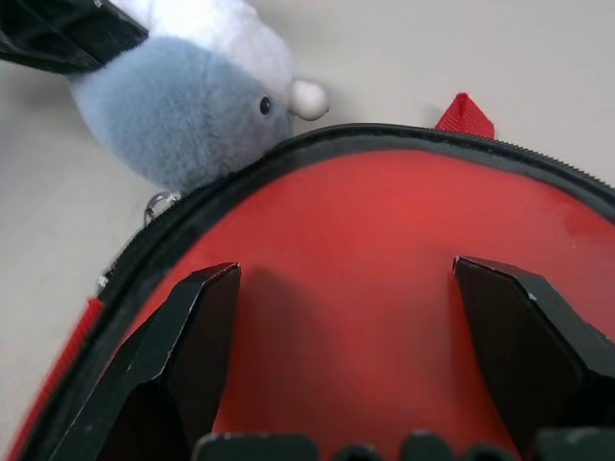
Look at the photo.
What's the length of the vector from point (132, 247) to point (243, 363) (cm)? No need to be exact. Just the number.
5
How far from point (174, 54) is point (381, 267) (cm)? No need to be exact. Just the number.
9
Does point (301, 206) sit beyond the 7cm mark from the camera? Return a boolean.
true
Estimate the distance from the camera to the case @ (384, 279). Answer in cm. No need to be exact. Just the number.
11
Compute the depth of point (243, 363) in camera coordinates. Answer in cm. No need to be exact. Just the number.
10
